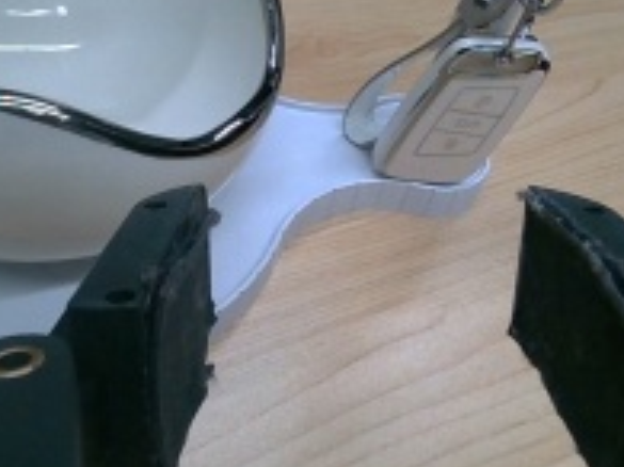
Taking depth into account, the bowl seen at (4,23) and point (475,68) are 6 in apart.
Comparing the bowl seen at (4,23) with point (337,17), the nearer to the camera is the bowl seen at (4,23).
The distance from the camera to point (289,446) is 8 in.
